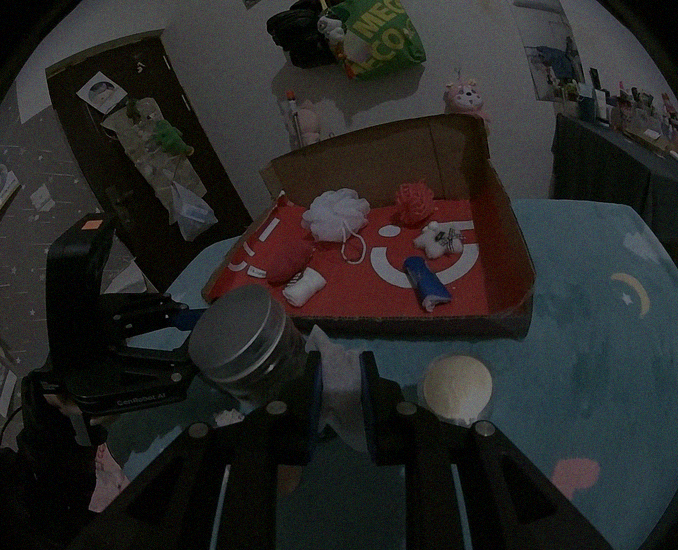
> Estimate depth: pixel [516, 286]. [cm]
18.2 cm
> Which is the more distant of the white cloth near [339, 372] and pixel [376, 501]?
pixel [376, 501]
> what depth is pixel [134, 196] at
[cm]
90.1 cm
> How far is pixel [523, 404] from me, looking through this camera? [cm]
14.6 cm
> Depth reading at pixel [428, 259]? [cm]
29.0 cm
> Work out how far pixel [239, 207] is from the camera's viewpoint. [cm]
155.4 cm
